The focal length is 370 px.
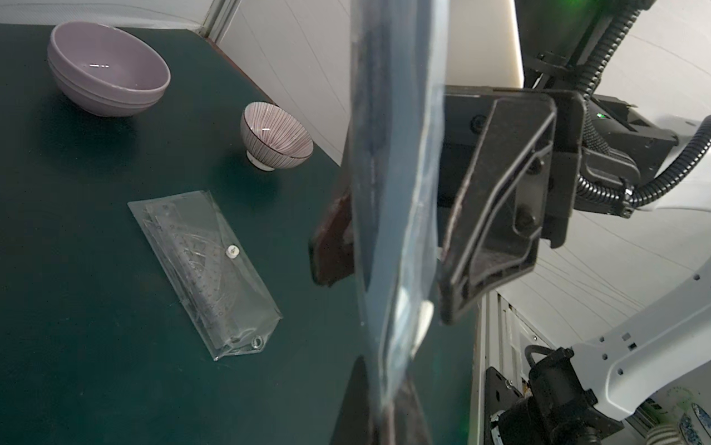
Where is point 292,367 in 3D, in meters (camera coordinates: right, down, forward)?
(-0.061, 0.130, 0.393)

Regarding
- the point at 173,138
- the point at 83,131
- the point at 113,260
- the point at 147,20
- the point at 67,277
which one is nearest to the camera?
the point at 67,277

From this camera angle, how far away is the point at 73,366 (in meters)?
0.29

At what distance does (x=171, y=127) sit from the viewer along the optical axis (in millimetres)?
489

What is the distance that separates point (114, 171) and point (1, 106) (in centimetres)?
11.1

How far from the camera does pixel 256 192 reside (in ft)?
1.68

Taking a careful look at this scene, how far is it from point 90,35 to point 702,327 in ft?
2.30

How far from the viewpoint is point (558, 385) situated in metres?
0.44

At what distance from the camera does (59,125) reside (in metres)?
0.39

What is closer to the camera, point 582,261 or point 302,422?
point 302,422

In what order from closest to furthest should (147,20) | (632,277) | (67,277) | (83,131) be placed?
(67,277), (83,131), (147,20), (632,277)

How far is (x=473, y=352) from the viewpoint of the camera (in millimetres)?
597

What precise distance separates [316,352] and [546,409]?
0.27m

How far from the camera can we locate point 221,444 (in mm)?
318

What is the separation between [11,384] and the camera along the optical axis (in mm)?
265

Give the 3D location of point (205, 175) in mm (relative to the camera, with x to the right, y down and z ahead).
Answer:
(-187, -58, 475)

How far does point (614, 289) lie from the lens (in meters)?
0.68

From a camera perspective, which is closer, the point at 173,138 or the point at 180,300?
the point at 180,300

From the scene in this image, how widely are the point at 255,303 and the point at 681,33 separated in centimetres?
67.0

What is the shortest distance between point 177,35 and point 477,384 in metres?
0.70

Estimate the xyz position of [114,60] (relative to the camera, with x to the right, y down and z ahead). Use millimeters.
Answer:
(-285, -181, 437)

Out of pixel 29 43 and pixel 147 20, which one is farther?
pixel 147 20

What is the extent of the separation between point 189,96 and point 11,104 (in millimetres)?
208
